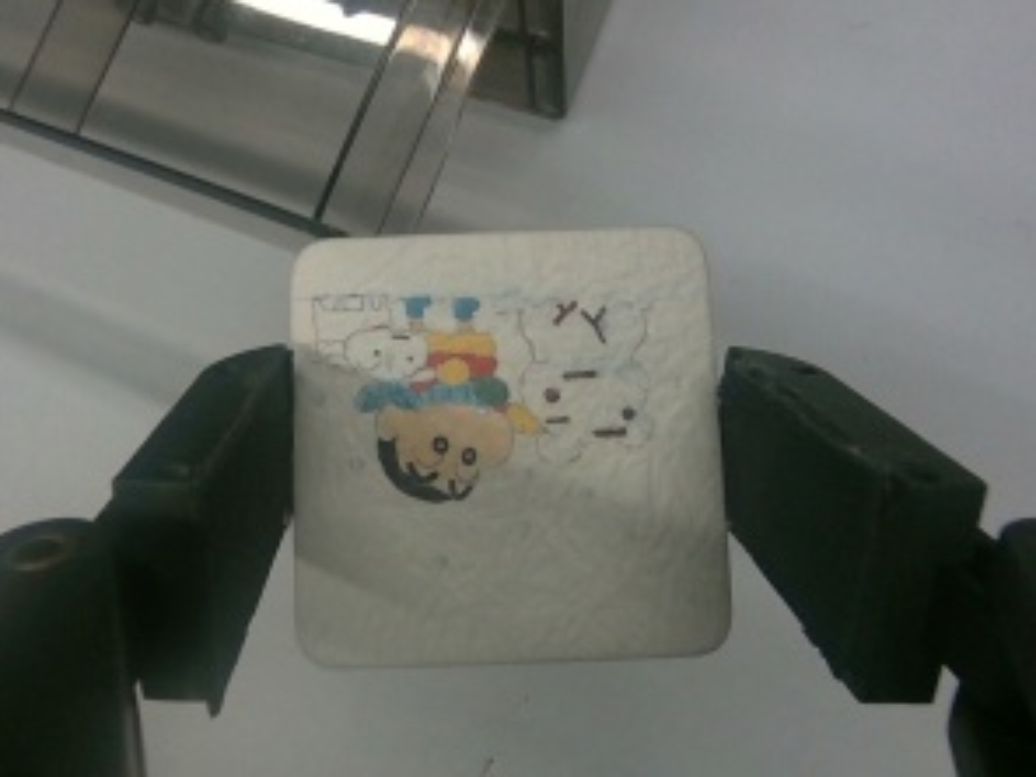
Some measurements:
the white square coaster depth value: 8.5 cm
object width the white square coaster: 4.8 cm
